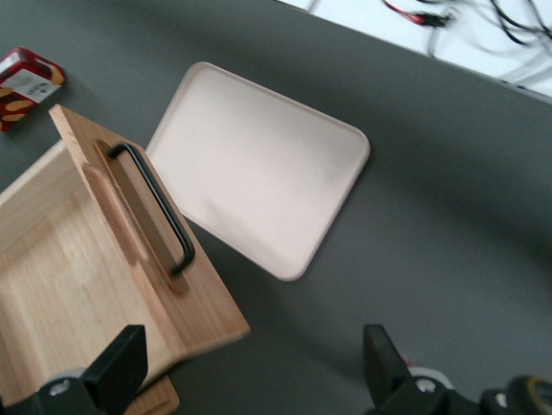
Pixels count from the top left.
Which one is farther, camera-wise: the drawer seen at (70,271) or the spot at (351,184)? the spot at (351,184)
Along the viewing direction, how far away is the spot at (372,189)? About 57.7 cm from the camera.
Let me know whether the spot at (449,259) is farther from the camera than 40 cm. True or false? true
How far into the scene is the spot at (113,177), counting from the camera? That's 35.9 cm.
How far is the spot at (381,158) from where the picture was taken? 57.9 cm or so.
